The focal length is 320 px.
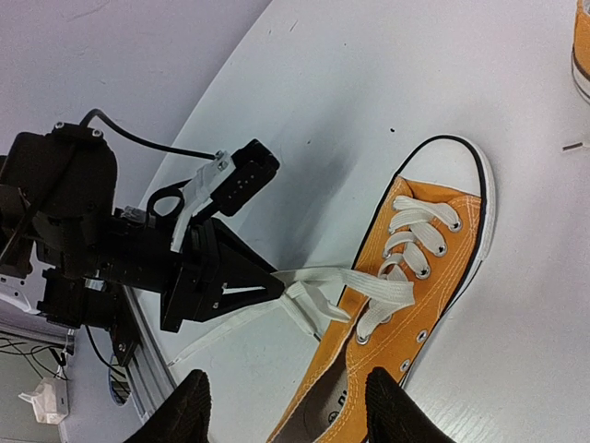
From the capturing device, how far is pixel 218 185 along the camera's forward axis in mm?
207

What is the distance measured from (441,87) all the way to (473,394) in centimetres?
25.4

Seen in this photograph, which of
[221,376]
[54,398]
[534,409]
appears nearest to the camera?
[534,409]

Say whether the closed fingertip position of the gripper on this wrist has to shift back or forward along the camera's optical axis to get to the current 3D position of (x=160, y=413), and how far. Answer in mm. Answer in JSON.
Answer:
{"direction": "back", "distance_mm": 28}

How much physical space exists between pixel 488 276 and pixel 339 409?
0.130 meters

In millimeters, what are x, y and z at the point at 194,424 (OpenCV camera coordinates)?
(-27, 58, 76)

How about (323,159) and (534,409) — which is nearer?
(534,409)

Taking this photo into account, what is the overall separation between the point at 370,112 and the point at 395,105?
28mm

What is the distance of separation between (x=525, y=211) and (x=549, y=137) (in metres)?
0.065

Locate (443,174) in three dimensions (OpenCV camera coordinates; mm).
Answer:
(98, -30, 183)

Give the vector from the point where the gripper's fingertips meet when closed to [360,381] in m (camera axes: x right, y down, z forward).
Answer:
(0.038, 0.037, 0.064)

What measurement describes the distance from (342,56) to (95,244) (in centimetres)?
33.8

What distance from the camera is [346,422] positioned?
0.507 ft

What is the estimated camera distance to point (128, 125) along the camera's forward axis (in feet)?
1.746

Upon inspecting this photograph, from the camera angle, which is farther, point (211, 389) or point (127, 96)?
point (127, 96)

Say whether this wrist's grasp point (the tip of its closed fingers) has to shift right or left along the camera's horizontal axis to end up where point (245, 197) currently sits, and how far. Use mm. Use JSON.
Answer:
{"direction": "left", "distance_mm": 31}

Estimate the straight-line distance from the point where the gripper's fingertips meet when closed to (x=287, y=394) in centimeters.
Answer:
18.6

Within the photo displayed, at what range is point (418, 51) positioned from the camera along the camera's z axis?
0.282 meters

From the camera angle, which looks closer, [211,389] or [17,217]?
[17,217]

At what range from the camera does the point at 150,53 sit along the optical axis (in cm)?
49.6

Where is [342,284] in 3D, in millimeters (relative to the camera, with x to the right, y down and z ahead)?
(44, 51, 254)

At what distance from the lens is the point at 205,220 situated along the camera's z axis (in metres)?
0.226

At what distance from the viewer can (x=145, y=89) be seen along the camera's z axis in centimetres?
52.2

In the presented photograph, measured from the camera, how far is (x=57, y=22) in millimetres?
367

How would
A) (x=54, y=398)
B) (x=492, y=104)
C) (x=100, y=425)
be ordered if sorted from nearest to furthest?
(x=492, y=104) < (x=100, y=425) < (x=54, y=398)

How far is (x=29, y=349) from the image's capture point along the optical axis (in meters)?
0.532

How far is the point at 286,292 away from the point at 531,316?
0.204m
